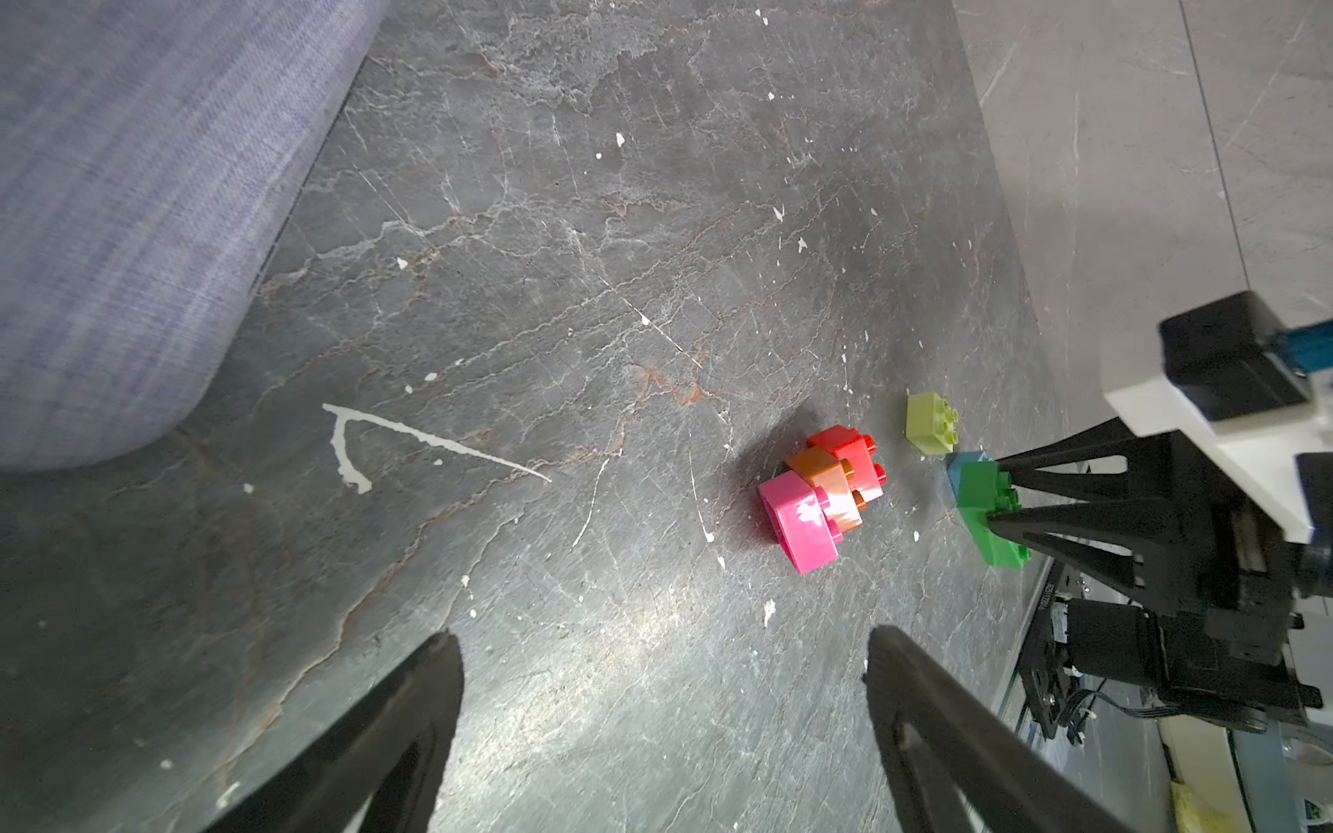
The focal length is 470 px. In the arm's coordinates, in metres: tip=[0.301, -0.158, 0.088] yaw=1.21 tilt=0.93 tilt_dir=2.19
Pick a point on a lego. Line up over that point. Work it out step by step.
Lego: pixel (932, 421)
Spot straight below the gripper: (527, 612)
Gap right in the picture ≈ 0.278 m
Gap up in the picture ≈ 0.093 m
Picture right, in the arm's axes = (cos(yaw), sin(yaw)) = (cos(1.21), sin(1.21)) = (0.353, 0.936)
Picture up, in the arm's axes = (-sin(yaw), cos(yaw)) = (-0.936, 0.353)
Move = gap right × picture right + gap up × picture up = 0.278 × (0.353, 0.936) + 0.093 × (-0.936, 0.353) = (0.011, 0.293) m
Target = tip + move = (0.301, -0.158) + (0.011, 0.293) = (0.312, 0.135) m
Length of the move = √(0.011² + 0.293²) = 0.293 m
Lined up before moving (within 0.02 m)? 0.293 ≥ 0.02, so no
